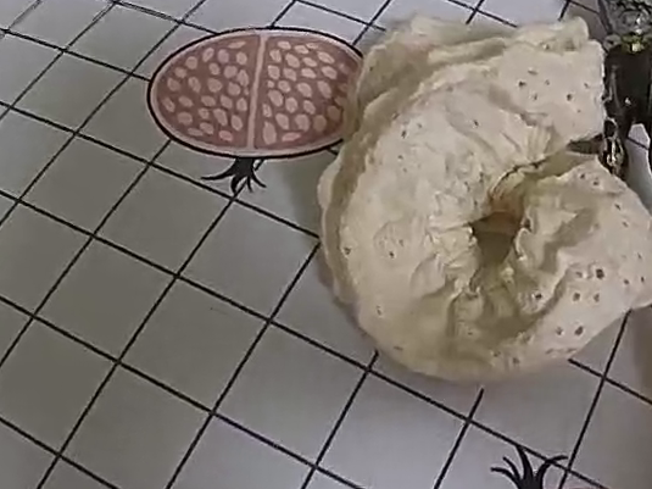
Tell me if the cream scrunchie at pixel (478, 246) would slide into a 4 centimeters opening without touching the sides.
Answer: no
At what distance from the camera does the cream scrunchie at pixel (478, 246) appear, in cm? Digits only.
Answer: 17
